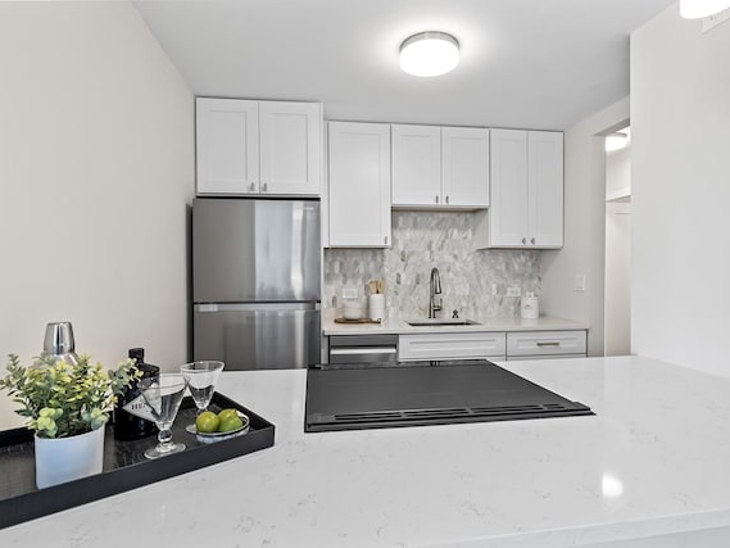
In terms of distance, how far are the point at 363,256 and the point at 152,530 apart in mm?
2962

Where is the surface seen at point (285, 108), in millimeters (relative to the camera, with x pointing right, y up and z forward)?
(-510, 1065, 2846)

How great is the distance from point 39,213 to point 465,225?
299 centimetres

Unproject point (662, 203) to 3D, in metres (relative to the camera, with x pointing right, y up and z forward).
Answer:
(1.20, 0.28, 1.73)

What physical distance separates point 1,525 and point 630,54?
2647mm

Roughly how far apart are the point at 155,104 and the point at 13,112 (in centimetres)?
104

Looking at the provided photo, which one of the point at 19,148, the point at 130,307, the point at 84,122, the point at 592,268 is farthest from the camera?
the point at 592,268

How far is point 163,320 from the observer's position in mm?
2210

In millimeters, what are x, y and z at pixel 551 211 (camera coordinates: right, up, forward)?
(1452, 489, 3376)

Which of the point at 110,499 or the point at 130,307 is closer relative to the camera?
the point at 110,499

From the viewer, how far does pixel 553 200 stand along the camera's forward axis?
3.38 meters

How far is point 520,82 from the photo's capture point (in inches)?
99.9

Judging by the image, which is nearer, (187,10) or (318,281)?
(187,10)

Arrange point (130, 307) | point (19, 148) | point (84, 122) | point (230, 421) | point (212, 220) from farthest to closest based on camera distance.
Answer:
1. point (212, 220)
2. point (130, 307)
3. point (84, 122)
4. point (19, 148)
5. point (230, 421)

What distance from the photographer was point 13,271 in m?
1.12

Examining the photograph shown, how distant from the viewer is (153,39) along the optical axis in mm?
2063

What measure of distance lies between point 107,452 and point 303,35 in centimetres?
188

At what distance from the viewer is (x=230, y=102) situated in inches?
110

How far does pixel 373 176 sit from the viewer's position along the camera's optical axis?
3.18m

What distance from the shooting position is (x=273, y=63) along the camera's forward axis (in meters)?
2.34

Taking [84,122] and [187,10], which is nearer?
[84,122]

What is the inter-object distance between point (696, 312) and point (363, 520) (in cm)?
154

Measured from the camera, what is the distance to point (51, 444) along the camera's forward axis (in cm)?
73
